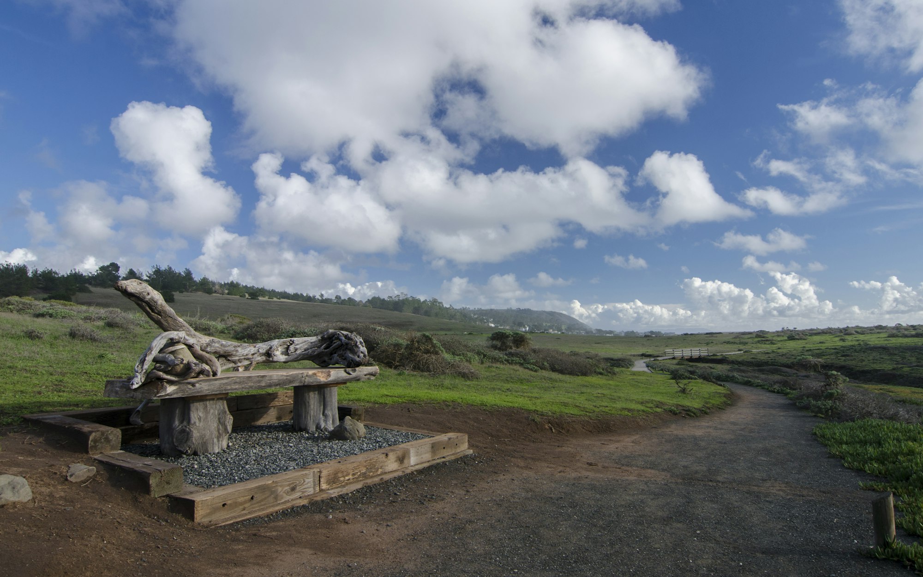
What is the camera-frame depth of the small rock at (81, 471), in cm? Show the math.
Opposite edges: (66, 473), (95, 473)
Actual size across the view ≈ 29.3 cm
Size in pixels = 95 − 66 = 29 px
Focal length ≈ 510 px
Distance from the camera = focal length × actual size / size in pixels = 510 × 29.3 / 29 = 515.3 cm
